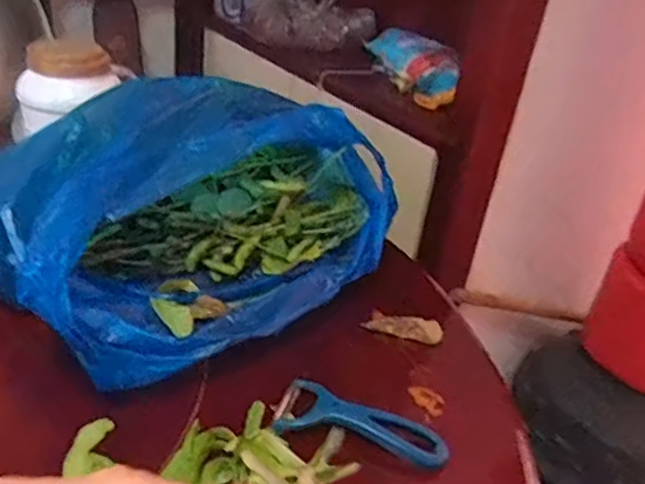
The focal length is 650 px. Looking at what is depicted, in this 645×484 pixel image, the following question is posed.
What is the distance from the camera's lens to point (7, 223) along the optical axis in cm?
55.3

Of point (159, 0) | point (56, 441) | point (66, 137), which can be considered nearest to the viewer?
point (56, 441)

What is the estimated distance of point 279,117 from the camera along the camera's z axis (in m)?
0.763

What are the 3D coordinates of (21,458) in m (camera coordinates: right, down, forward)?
(-0.227, 0.164, 0.474)

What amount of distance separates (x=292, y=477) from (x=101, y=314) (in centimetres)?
20.4

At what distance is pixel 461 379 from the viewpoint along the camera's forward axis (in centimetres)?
66.2

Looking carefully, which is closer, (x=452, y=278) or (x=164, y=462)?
(x=164, y=462)

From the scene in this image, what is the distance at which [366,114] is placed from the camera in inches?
54.26

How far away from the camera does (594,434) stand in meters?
1.389

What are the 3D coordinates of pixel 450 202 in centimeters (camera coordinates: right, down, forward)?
(24.6, -7.6, 130.1)

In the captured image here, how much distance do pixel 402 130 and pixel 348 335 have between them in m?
0.729

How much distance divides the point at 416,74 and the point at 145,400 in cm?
101.7

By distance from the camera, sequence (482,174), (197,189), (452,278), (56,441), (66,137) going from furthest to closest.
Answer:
(452,278) > (482,174) > (197,189) > (66,137) > (56,441)

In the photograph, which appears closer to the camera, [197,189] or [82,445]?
[82,445]

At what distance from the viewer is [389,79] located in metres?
1.432

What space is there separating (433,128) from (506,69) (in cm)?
19.0

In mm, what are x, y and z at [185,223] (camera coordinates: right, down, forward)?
(-148, -20, 697)

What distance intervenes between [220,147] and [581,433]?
1.097 metres

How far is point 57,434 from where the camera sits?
50.0 centimetres

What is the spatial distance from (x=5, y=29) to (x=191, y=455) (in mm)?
1215

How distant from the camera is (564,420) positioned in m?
1.408

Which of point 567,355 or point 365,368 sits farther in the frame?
point 567,355

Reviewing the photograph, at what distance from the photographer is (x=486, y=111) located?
1.164 meters
